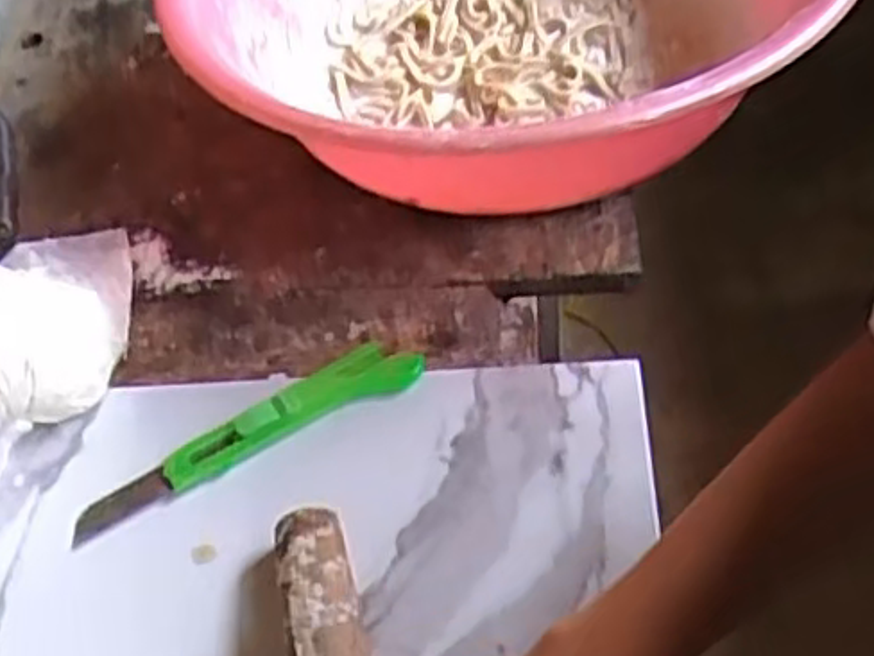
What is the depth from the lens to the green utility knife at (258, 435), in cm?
54.9
